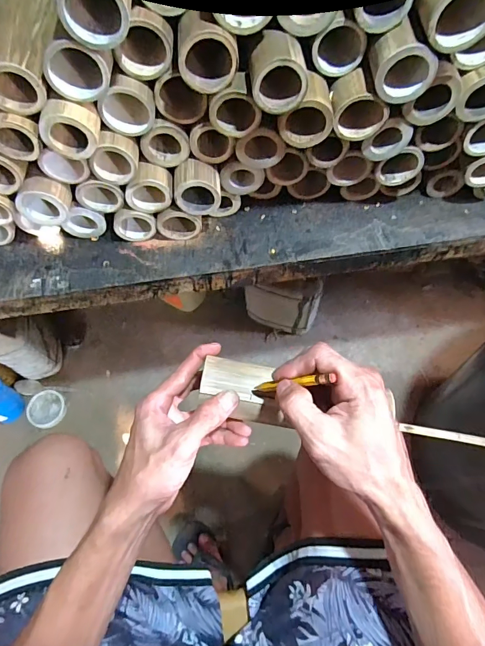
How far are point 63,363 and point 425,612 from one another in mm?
963

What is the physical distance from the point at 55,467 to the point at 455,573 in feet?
1.338

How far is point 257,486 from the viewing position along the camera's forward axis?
899mm

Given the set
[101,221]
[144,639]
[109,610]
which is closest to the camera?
[109,610]

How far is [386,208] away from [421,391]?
54.8 cm

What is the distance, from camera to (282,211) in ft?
1.868

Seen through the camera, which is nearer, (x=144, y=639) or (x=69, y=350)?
(x=144, y=639)

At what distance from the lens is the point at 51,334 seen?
987mm

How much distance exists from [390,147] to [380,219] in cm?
11.2

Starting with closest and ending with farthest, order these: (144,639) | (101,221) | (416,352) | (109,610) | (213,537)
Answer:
(109,610), (144,639), (101,221), (213,537), (416,352)

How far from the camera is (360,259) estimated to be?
0.562m

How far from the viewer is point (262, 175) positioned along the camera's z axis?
1.646 feet

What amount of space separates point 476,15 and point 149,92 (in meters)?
0.297

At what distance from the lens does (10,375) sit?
99.6 centimetres

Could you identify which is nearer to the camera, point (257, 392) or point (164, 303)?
point (257, 392)

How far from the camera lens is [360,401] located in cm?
29.1

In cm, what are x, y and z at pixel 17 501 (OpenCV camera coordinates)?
(-25.1, 19.9, 45.7)

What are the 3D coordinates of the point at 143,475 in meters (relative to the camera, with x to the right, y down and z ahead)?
(-0.080, 0.123, 0.328)

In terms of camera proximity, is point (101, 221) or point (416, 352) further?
point (416, 352)

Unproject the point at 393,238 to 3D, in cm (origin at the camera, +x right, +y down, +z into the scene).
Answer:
(20.1, -11.3, 54.5)

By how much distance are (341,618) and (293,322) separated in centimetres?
67.8

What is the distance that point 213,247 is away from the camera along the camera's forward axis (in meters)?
0.547

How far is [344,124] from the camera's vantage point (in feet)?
1.450
